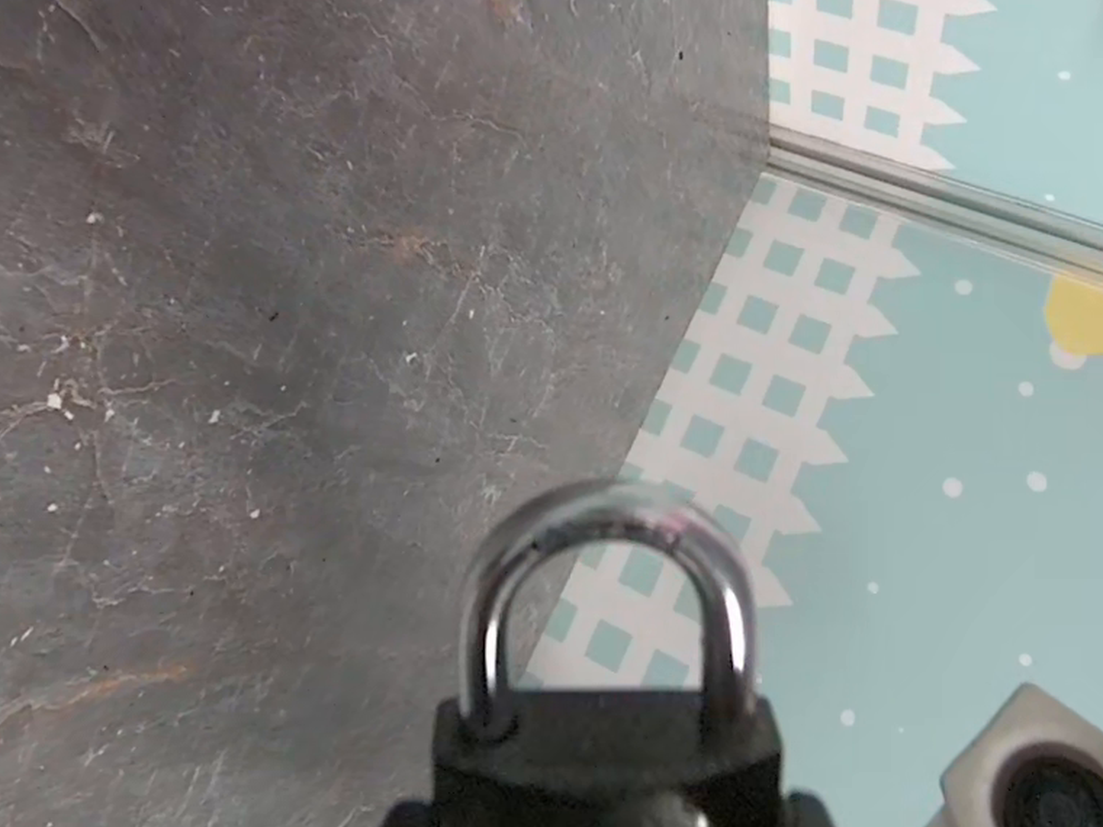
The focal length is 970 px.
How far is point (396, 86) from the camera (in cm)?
35.5
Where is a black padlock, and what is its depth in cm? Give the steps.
Position in the image: (604, 797)
Endpoints: (436, 765), (780, 765)
Span in the image = 780 - 436 = 344 px
True span: about 3.0 cm
Distance = focal length * true span / span in the image = 970 * 3.0 / 344 = 8.5 cm
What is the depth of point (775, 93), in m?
0.890
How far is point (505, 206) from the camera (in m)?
0.464
